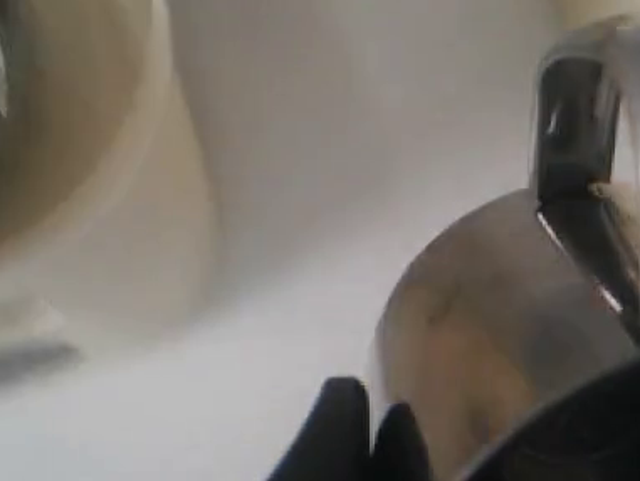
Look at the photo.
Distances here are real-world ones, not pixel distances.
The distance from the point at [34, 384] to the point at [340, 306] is 118 millimeters.
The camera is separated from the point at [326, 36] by 361 millimeters.
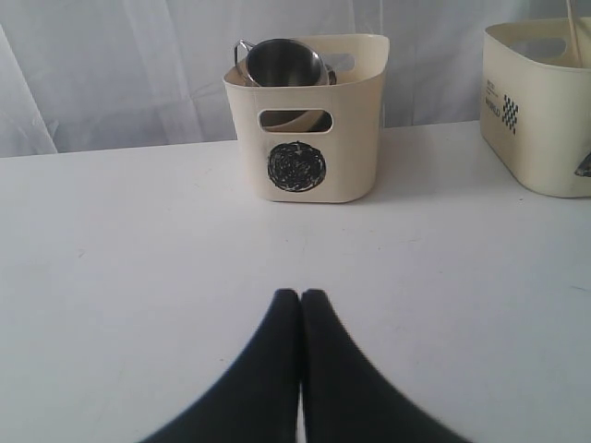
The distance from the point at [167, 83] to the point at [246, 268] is 443 millimeters.
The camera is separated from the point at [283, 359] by 82 millimeters.
